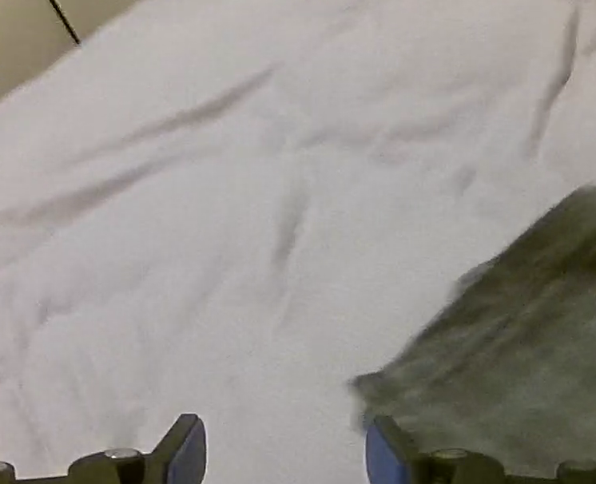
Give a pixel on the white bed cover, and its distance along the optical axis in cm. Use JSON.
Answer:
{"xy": [218, 134], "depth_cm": 54.4}

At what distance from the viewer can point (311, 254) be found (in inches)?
14.43

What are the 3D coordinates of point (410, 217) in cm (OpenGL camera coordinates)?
(6.8, 1.5, -35.8)

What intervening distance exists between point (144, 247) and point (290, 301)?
0.514 ft

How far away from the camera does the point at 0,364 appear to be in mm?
400

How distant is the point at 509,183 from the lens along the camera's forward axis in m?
0.34

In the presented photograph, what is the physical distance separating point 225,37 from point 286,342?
53.3cm

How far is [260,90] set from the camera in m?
0.58

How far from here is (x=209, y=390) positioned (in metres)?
0.31

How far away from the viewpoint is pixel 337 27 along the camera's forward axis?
625mm

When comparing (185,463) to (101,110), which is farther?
(101,110)

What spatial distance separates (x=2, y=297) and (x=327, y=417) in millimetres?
339

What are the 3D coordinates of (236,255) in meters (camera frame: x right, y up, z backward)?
(-0.041, -0.008, -0.396)

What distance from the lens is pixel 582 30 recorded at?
0.46 meters

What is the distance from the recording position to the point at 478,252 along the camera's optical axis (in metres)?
0.31

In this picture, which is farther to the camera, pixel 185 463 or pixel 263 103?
pixel 263 103

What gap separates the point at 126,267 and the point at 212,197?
8.6cm

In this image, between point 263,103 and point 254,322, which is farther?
point 263,103
